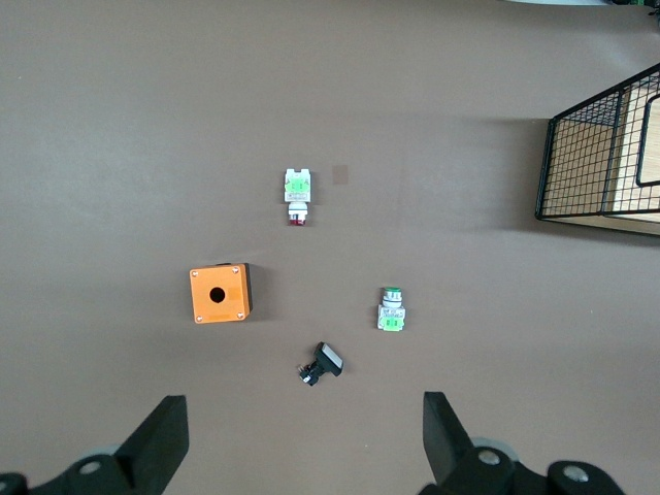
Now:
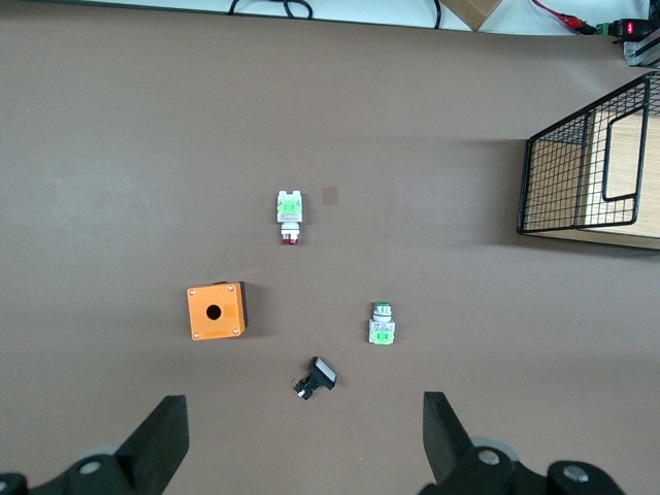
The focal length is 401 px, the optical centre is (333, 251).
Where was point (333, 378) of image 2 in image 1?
[340, 365]
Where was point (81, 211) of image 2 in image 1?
[79, 187]
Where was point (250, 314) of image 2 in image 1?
[254, 297]
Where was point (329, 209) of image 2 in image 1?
[339, 189]
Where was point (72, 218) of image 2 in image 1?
[69, 193]
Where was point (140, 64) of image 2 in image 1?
[140, 29]
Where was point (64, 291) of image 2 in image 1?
[62, 270]
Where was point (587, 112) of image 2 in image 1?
[621, 89]
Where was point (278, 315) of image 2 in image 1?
[284, 298]
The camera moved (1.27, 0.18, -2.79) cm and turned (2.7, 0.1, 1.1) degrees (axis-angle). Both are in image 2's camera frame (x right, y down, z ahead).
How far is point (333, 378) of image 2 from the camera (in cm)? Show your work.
Match in image 1: (340, 365)
Lens distortion: small
Corrected for the turn = (340, 365) rotated by (-2.7, -0.1, -1.1) degrees = (342, 386)
Disparity in x = 342 - 333 = 9 px, too small to triangulate
Depth ~ 62.4 cm
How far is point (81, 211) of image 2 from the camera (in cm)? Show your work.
Match in image 1: (79, 187)
Lens distortion: small
Corrected for the turn = (79, 187) rotated by (-2.7, -0.1, -1.1) degrees = (79, 211)
Disparity in x = 79 - 81 = -2 px, too small to triangulate
Depth ~ 63.7 cm
